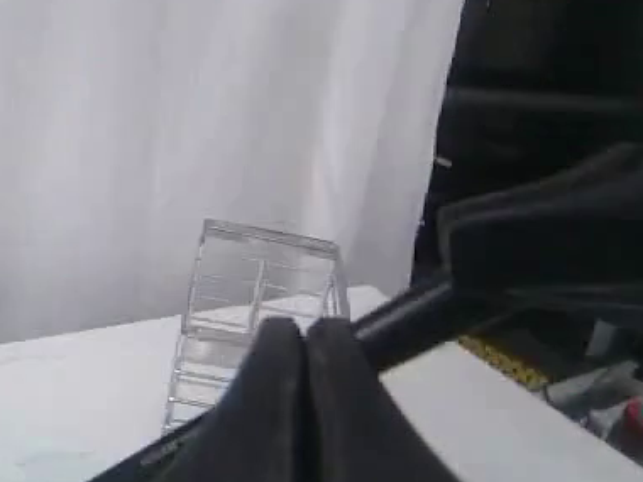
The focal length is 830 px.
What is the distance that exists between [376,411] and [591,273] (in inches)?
7.96

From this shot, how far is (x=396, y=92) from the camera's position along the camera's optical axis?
1058 mm

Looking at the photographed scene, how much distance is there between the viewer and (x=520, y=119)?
74.38 inches

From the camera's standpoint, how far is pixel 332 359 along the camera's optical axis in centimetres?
10.3

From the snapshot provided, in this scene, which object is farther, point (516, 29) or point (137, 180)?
point (516, 29)

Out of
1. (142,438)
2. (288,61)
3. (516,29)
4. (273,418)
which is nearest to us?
(273,418)

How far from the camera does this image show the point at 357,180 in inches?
41.13

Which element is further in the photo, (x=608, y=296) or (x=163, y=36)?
(x=163, y=36)

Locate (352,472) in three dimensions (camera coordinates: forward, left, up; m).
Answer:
(0.080, -0.003, -0.021)

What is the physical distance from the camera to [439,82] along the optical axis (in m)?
1.092

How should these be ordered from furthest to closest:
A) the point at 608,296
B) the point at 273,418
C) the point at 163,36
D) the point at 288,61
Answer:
the point at 288,61 > the point at 163,36 > the point at 608,296 > the point at 273,418

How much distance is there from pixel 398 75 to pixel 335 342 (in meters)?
0.972

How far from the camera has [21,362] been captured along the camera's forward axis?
764 millimetres

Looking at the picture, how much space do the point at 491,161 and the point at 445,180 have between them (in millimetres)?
131

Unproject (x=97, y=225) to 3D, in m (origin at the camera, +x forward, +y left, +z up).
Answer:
(0.842, 0.228, 0.015)

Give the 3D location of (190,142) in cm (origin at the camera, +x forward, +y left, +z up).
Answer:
(87.6, 14.0, 10.4)

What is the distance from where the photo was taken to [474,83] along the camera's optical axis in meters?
1.832

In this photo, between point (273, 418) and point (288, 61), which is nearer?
point (273, 418)

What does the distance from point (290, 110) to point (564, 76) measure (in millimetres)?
1249

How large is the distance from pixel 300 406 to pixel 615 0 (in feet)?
6.983

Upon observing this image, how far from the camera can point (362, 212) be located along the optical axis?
1.092 metres

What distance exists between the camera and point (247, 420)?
89 mm
